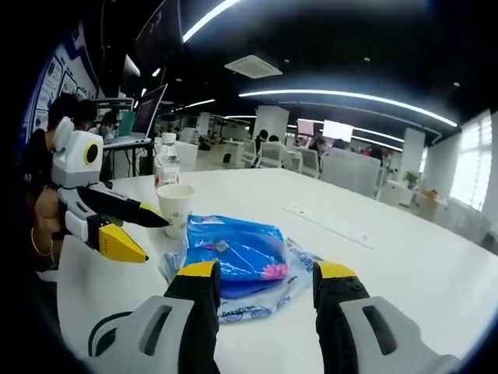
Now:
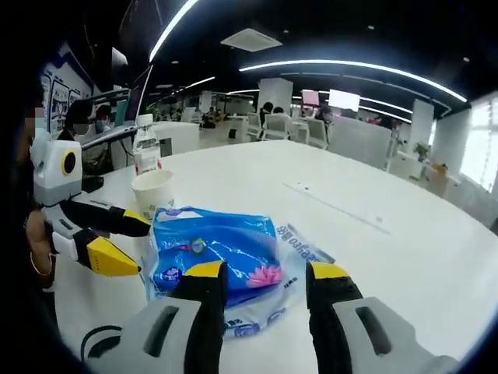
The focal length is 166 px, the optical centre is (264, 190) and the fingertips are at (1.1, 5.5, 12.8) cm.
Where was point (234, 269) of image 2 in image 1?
[250, 265]
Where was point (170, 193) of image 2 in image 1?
[190, 205]
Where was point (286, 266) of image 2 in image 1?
[290, 265]
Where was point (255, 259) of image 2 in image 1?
[267, 258]
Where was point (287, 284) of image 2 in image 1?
[290, 280]
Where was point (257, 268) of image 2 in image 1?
[268, 264]
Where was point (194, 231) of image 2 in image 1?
[219, 233]
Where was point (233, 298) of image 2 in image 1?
[248, 289]
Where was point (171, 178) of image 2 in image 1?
[193, 193]
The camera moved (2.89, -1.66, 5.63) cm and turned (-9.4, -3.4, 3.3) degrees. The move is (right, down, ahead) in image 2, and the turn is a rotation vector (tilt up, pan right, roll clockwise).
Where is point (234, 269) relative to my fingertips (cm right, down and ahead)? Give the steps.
Match in image 1: (250, 265)
Lens distortion: small
Without the rotation = (250, 265) rotated by (9.4, 3.4, -3.3) degrees = (264, 234)
Shift in y = 234 - 269 = -35 px
Pixels from centre = 234 - 190 = 44 px
Depth = (focal length * move down - pixels from centre * move ahead) / shift = (166 * (-1.66) - 44 * 5.63) / (-35) = (-275.56 - 247.72) / (-35) = -523.28 / (-35) = 15.0 cm
Right of the camera ~ -3.0 cm
Down from the camera ~ 8.0 cm
From the fingertips = (right, down, depth) - fingertips = (-3.0, 8.0, 15.0) - (1.1, 5.5, 12.8) = (-4.1, 2.5, 2.2) cm
Is that point where the fingertips would close? no
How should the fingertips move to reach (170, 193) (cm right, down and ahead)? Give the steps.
Match in image 1: (190, 205)
Lens distortion: too large to triangulate
Depth ~ 21.0 cm
Right of the camera ~ -13.5 cm
Down from the camera ~ 0.5 cm
From the fingertips = (right, down, depth) - fingertips = (-13.5, 0.5, 21.0) - (1.1, 5.5, 12.8) = (-14.6, -5.0, 8.2) cm
Is that point where the fingertips would close? no
